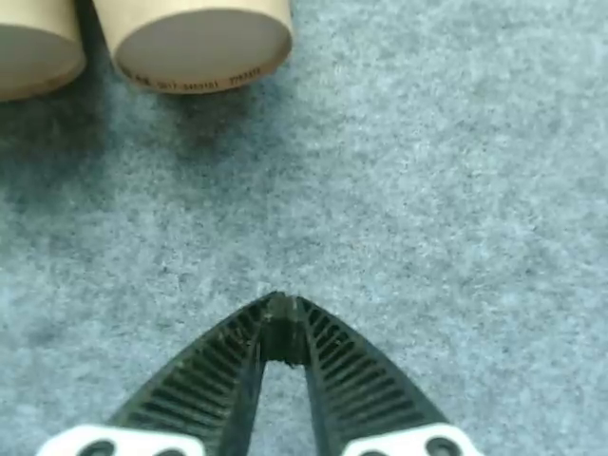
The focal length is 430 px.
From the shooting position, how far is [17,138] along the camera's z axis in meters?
0.15

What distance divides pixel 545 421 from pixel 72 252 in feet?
0.54

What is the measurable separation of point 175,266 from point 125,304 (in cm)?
2.0

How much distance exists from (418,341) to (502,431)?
3.8 cm

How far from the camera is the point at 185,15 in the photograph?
10.3 cm

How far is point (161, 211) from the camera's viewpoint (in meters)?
0.15

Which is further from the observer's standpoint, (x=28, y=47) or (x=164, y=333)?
(x=164, y=333)

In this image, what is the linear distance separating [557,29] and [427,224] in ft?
0.30

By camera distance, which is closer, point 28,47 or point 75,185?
point 28,47

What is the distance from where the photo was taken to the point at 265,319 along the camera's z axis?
0.11 metres

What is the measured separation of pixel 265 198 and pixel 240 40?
51 millimetres

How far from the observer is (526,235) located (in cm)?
14.8

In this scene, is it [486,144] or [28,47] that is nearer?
[28,47]

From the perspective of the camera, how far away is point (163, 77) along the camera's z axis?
0.12 metres

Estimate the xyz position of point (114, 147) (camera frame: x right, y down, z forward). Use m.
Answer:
(-0.070, -0.028, 0.150)

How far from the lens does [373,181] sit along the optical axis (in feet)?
0.49

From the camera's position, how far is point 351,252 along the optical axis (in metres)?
0.15

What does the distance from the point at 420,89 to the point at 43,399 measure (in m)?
0.16

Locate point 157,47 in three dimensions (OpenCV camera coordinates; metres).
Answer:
(-0.040, -0.047, 0.110)

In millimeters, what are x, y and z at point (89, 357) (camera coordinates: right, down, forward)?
(-72, 41, 138)

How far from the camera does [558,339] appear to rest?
0.465 ft
